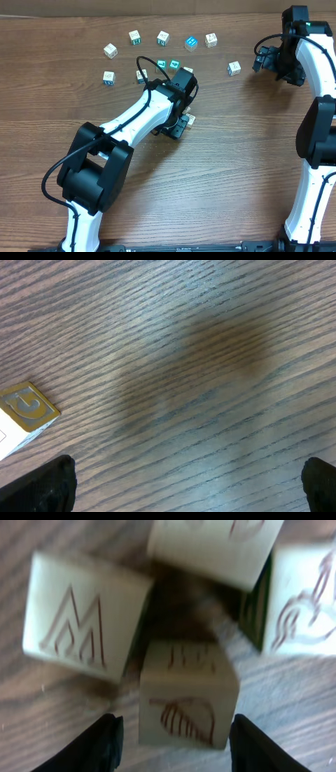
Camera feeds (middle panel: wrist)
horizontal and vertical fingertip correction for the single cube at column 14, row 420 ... left by 9.8 cm; up by 0.3 cm
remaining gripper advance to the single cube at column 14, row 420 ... 3.1 cm
